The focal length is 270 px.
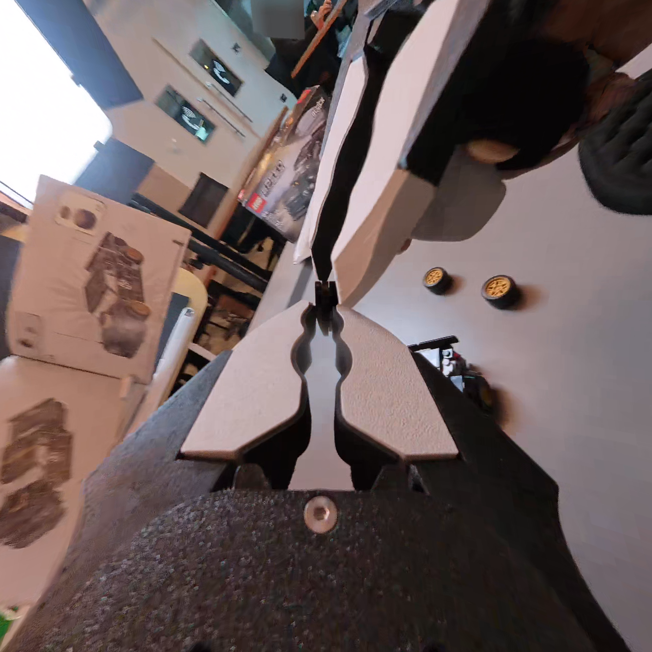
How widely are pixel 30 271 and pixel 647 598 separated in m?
0.465

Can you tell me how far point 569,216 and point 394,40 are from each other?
197 millimetres

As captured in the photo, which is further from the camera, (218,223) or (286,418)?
(218,223)

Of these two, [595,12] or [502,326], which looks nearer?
[595,12]

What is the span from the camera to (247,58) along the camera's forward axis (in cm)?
481.5

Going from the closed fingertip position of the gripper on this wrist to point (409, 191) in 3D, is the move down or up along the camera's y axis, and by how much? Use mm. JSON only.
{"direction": "up", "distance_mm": 31}

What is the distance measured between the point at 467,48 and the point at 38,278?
359 millimetres

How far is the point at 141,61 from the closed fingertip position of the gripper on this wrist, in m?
6.057

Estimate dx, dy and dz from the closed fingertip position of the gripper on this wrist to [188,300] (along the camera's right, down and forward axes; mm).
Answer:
(-196, -27, 251)

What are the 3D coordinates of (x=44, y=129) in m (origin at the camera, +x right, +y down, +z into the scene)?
(-0.415, -0.290, 0.404)

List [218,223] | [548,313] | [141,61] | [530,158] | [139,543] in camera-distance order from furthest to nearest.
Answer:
[141,61]
[218,223]
[548,313]
[530,158]
[139,543]

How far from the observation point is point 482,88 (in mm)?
68

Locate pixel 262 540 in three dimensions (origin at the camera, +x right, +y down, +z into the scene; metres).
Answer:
(-0.011, 0.036, 0.045)

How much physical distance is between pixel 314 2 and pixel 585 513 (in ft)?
18.482

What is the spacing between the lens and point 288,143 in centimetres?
53.9

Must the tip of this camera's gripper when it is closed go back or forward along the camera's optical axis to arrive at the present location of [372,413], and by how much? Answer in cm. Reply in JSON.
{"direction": "back", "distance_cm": 7.1}

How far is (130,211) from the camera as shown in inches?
10.54

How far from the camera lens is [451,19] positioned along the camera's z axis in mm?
66

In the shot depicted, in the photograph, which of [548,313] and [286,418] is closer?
[286,418]

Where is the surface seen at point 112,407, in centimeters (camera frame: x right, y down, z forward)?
(-22.7, 8.6, 29.1)

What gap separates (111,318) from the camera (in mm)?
280

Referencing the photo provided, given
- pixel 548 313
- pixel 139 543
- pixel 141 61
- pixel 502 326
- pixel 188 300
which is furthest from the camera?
pixel 141 61

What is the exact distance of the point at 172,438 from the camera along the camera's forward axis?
0.065 meters

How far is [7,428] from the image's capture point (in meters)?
0.250

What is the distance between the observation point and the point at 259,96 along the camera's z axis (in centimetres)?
495.3

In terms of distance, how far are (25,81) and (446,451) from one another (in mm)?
646
